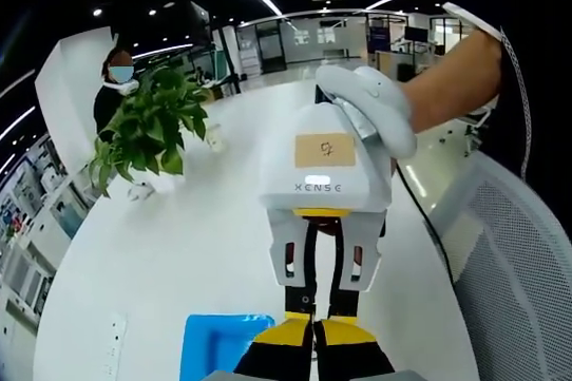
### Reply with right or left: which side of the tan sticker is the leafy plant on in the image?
Left

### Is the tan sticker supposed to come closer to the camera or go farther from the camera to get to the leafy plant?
Farther

